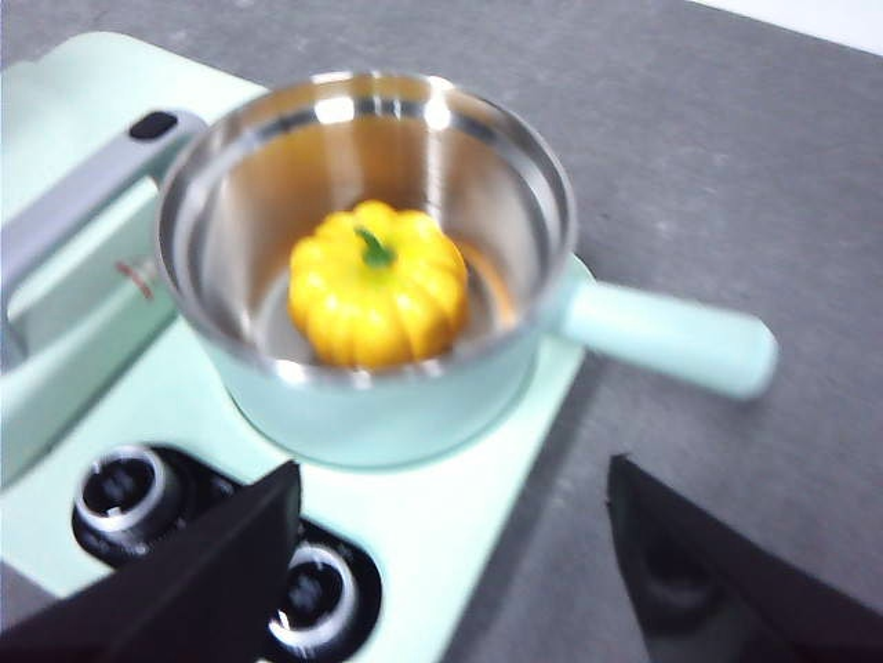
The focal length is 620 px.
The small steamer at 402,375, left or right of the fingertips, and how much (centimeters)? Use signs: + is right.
-1.7
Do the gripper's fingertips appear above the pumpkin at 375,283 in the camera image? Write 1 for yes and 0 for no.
0
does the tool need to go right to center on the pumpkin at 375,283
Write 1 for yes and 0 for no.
0
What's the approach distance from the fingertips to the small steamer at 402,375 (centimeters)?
7.5
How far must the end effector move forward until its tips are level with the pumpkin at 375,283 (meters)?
0.145
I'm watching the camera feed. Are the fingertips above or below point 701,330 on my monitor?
below
